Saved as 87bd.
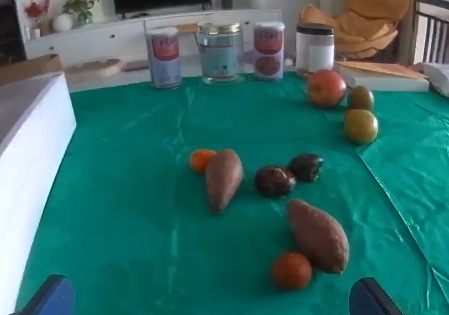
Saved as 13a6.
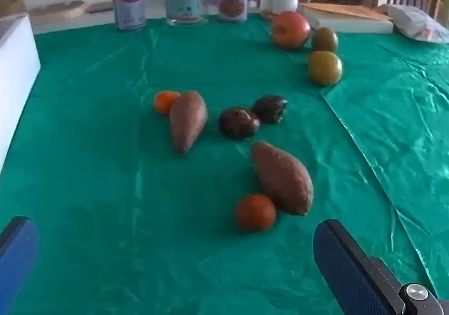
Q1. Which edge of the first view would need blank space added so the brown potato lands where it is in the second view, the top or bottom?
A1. Bottom

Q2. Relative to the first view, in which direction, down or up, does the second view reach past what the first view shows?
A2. Down

